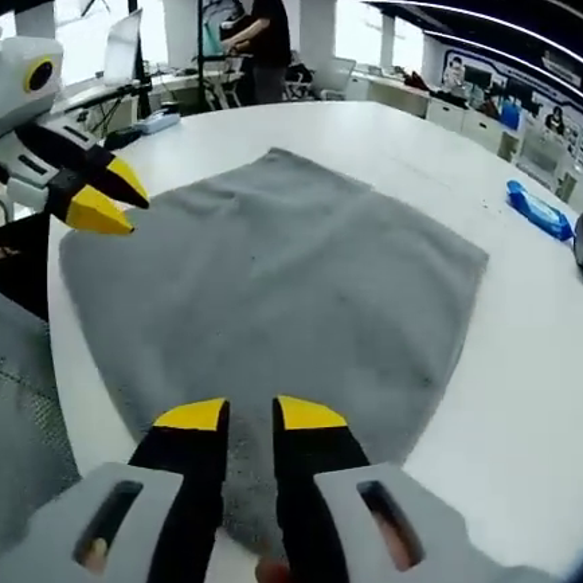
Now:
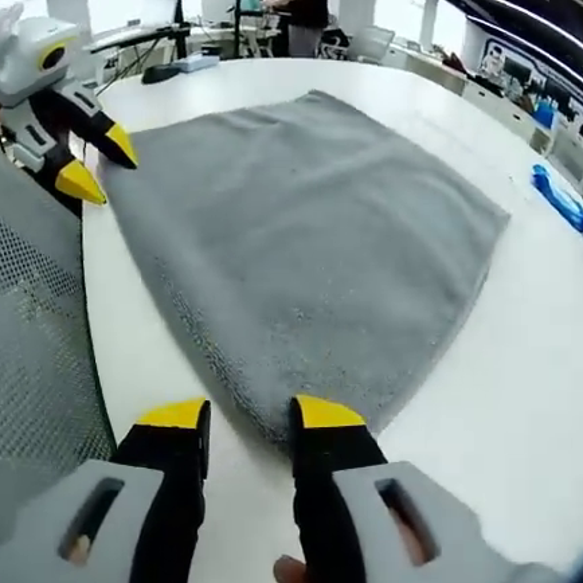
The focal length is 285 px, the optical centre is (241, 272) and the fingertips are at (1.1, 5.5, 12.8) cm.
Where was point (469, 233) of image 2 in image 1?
[446, 291]
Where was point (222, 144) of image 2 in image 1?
[179, 231]
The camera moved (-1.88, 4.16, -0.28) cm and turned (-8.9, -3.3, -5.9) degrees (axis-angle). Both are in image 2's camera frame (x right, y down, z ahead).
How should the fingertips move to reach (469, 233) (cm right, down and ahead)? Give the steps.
Match in image 1: (446, 291)
Lens distortion: too large to triangulate
Depth by eye ≈ 20.2 cm
Right of the camera ≈ 21.3 cm
Down from the camera ≈ -3.7 cm
From the fingertips = (right, down, depth) - fingertips = (21.3, -3.7, 20.2) - (1.1, 5.5, 12.8) = (20.2, -9.2, 7.4) cm
Between the fingers? no
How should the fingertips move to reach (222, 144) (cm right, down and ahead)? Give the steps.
Match in image 1: (179, 231)
Lens distortion: too large to triangulate
Depth by eye ≈ 27.1 cm
Right of the camera ≈ -2.0 cm
Down from the camera ≈ -13.2 cm
From the fingertips = (right, down, depth) - fingertips = (-2.0, -13.2, 27.1) - (1.1, 5.5, 12.8) = (-3.1, -18.7, 14.3) cm
Between the fingers? no
